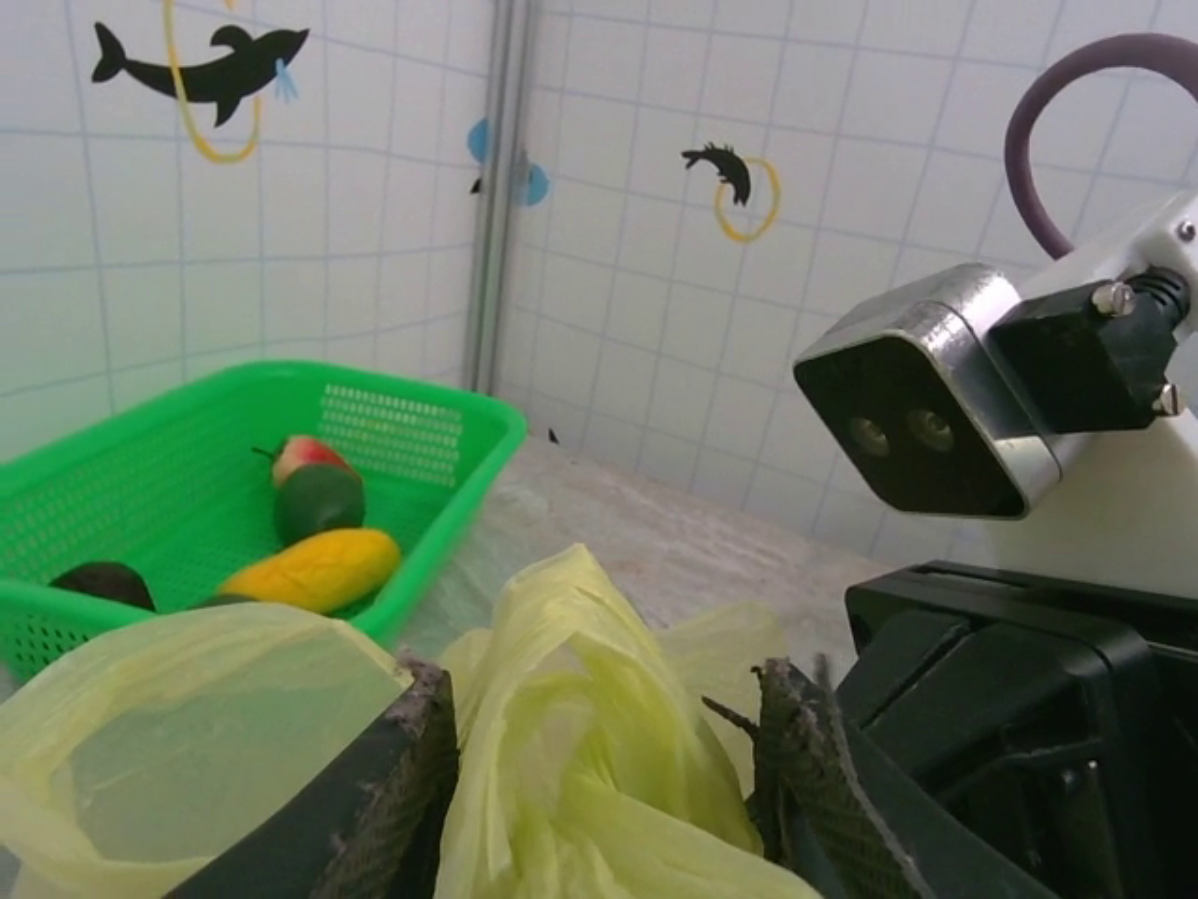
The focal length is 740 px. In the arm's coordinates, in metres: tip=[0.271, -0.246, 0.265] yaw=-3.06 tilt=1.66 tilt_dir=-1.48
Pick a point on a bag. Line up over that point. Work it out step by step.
Bag: at (583, 751)
Where the gripper would land: (596, 760)
Gap right in the image ≈ -0.002 m
Gap up in the image ≈ 0.002 m
Image right, in the arm's axes = (cos(yaw), sin(yaw)) = (cos(-3.06), sin(-3.06)) = (-0.997, -0.082)
Image up, in the arm's axes = (-sin(yaw), cos(yaw)) = (0.082, -0.997)
Move = gap right × image right + gap up × image up = -0.002 × (-0.997, -0.082) + 0.002 × (0.082, -0.997) = (0.002, -0.002) m
Target = tip + move = (0.271, -0.246) + (0.002, -0.002) = (0.273, -0.248) m
Length of the move = √(0.002² + (-0.002)²) = 0.003 m
Lined up already (within 0.02 m)? 0.003 < 0.02, so yes
